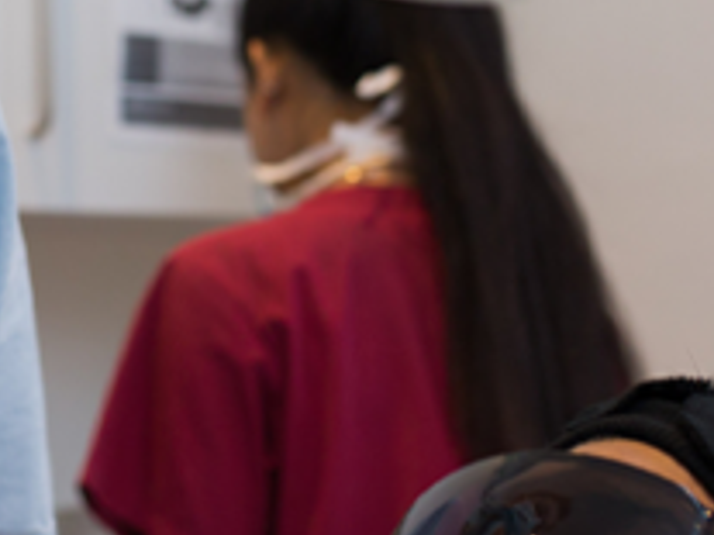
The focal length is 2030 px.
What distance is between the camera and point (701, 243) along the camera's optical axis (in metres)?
2.45

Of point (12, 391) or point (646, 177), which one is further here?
point (646, 177)

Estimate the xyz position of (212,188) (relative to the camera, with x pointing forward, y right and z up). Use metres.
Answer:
(2.31, -0.16, 0.09)

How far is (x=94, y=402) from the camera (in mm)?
2578

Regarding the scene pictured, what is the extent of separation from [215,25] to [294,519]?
2.35 ft

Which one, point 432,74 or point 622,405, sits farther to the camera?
point 432,74

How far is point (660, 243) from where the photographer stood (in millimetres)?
2485

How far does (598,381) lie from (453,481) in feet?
2.17

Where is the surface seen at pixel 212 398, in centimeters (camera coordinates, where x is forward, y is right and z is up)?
(181, -13, -12)

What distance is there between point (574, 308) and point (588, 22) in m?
0.75

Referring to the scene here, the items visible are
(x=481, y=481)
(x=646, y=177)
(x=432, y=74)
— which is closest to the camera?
(x=481, y=481)

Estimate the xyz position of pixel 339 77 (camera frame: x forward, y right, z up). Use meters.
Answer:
(1.99, -0.02, 0.18)

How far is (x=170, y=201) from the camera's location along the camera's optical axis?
2.26m

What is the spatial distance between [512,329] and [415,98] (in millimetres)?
239

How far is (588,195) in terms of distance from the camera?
2557 mm

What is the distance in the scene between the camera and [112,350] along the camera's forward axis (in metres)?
2.60

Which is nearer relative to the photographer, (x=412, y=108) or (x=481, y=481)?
(x=481, y=481)

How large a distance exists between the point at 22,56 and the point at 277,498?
22.9 inches

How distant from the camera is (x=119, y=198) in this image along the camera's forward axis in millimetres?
2208

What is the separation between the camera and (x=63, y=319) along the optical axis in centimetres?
255

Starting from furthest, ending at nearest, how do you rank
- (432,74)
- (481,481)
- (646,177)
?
(646,177), (432,74), (481,481)

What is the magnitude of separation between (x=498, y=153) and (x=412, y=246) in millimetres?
117

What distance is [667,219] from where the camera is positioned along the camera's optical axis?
2.48 m
